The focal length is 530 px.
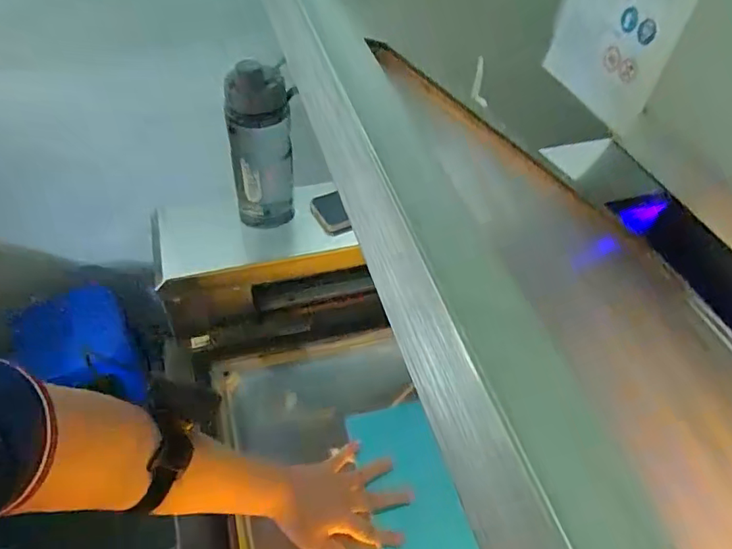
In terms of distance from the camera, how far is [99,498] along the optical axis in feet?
1.33

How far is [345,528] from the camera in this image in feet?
1.97

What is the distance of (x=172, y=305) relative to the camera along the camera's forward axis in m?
0.75

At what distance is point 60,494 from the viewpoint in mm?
388

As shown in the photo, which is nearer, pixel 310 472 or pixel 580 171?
pixel 310 472

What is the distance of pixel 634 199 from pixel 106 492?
0.89m

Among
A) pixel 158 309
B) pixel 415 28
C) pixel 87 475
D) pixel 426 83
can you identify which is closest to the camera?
pixel 87 475

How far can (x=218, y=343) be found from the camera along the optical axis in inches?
31.54

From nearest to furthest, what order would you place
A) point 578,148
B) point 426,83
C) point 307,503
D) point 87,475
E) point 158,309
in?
point 87,475 → point 426,83 → point 307,503 → point 158,309 → point 578,148

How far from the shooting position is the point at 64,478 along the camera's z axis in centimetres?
38.6

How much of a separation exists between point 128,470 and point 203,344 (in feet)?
1.24

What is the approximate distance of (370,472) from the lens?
0.67 metres

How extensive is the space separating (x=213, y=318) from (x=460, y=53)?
0.65 meters

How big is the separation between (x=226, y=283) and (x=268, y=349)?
121 mm

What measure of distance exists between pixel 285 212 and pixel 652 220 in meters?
0.65

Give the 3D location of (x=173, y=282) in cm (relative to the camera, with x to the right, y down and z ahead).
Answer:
(-27.4, 1.2, 72.9)

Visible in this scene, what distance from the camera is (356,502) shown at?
0.64 m

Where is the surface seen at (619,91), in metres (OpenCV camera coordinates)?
(0.326, -0.236, 0.703)

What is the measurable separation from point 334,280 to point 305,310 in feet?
0.24

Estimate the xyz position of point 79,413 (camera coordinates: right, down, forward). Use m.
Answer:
(-0.223, 0.108, 0.396)

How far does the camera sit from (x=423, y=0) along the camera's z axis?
83.1 centimetres

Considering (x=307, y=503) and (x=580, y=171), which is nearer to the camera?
(x=307, y=503)

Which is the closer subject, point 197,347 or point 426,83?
point 426,83
